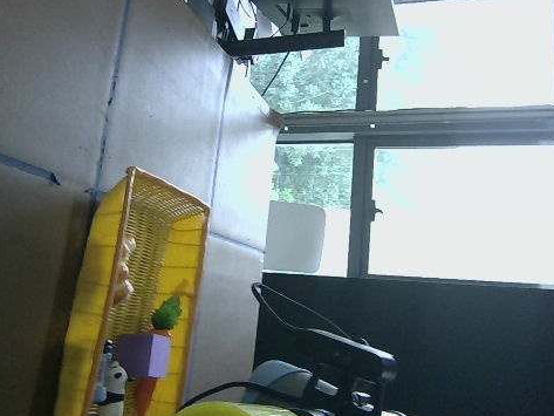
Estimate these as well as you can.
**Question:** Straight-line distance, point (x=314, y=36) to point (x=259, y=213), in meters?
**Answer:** 0.486

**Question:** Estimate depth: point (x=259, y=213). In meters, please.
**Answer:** 1.486

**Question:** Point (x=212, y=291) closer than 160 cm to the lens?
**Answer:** Yes.

